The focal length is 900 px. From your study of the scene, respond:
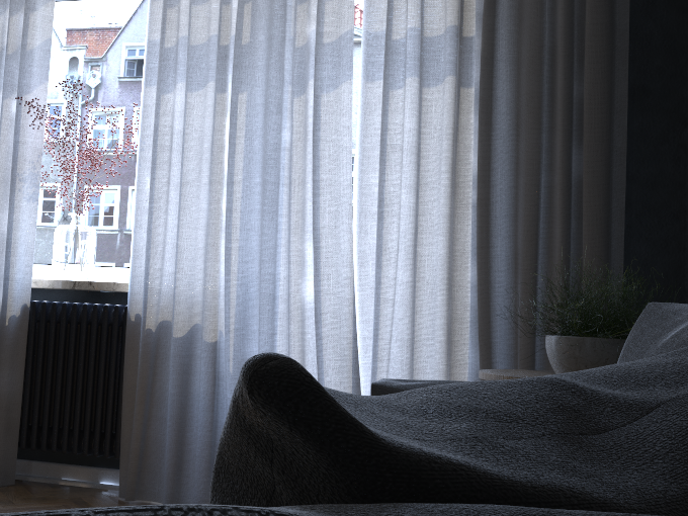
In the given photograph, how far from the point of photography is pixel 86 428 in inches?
137

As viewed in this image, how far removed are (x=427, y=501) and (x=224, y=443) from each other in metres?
0.14

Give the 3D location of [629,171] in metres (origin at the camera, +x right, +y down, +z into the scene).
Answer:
(1.03, -0.31, 3.32)

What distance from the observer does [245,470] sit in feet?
1.49

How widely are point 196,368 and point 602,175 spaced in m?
1.63

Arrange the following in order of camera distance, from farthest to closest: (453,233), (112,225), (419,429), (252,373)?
(112,225) > (453,233) > (419,429) > (252,373)

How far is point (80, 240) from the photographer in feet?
12.2

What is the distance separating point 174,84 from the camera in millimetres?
3480

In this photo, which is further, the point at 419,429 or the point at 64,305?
the point at 64,305

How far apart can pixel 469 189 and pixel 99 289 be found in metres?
1.56

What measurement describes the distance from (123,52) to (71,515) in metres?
4.00

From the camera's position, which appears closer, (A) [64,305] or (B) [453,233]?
(B) [453,233]

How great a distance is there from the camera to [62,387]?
3.54m

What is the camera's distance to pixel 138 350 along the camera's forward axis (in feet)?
11.3

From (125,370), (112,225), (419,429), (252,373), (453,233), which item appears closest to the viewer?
(252,373)

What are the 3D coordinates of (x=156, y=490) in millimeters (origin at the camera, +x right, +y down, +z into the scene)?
(-714, 883, 3395)

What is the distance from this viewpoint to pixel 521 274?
10.4 feet

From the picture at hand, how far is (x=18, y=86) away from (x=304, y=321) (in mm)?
1552

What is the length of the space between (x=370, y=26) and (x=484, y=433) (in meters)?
3.04

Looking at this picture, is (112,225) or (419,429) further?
(112,225)

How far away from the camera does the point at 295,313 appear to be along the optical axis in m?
3.26

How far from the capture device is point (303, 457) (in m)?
0.39

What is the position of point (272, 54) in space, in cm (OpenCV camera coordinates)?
(-27, -78, 339)
